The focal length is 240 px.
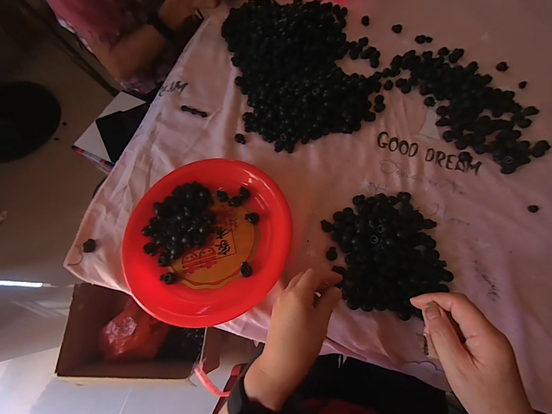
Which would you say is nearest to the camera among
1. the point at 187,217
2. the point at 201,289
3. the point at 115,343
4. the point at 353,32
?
the point at 201,289

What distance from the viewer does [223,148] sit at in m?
0.47

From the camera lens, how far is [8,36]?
1.04 meters

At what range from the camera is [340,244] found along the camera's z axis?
0.41 metres

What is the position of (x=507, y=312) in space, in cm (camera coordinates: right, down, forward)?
(35.6, 16.3, 37.4)

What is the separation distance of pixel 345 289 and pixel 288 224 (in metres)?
0.14

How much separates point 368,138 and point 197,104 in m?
0.35

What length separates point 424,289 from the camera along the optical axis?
372mm

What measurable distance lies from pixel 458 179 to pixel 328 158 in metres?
0.24

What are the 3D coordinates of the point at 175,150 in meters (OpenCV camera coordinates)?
(-0.194, -0.109, 0.469)

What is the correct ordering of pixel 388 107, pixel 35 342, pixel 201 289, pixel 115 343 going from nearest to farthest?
pixel 201 289 → pixel 388 107 → pixel 115 343 → pixel 35 342

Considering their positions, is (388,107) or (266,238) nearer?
(266,238)

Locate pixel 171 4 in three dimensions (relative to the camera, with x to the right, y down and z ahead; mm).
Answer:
(-232, -450, 539)

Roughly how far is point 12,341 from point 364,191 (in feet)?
5.25

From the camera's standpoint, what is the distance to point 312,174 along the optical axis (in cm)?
45.2

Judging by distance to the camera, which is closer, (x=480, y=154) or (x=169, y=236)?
(x=169, y=236)

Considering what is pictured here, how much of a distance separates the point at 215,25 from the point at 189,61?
11.7 cm

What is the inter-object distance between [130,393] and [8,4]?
61.14 inches

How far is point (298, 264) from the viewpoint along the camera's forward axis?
40.1 cm

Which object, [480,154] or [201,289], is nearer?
[201,289]

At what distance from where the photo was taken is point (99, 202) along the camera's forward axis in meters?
0.42

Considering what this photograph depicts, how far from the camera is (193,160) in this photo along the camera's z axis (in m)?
0.46

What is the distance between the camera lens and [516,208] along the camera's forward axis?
0.43m
